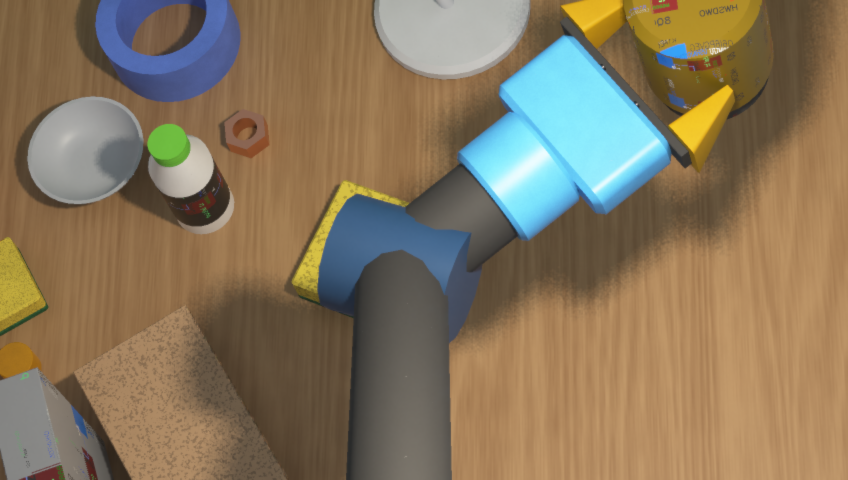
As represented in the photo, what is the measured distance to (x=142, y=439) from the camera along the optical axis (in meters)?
1.584

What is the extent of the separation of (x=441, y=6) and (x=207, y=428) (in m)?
0.398

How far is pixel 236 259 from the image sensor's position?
5.512 feet

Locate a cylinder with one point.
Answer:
(17, 359)

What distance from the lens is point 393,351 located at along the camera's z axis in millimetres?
1206

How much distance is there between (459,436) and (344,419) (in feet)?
0.294

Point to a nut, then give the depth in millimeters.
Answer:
[243, 123], 1719 millimeters

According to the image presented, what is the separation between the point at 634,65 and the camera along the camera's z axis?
1.697 meters

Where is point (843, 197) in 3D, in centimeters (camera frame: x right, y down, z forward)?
(32.0, -3.2, 162.4)

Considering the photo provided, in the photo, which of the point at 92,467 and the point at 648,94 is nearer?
the point at 92,467

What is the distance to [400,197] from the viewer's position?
1681 mm

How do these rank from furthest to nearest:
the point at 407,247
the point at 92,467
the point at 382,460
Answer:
the point at 92,467 > the point at 407,247 > the point at 382,460

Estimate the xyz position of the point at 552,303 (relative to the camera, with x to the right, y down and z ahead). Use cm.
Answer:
(9.8, 4.8, 162.5)

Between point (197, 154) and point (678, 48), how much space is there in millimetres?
471

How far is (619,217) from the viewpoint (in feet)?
5.397

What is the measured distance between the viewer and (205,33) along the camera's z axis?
5.619 feet

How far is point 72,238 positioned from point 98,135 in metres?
0.091

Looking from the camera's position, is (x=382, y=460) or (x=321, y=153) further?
(x=321, y=153)

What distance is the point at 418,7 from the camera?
5.668 ft
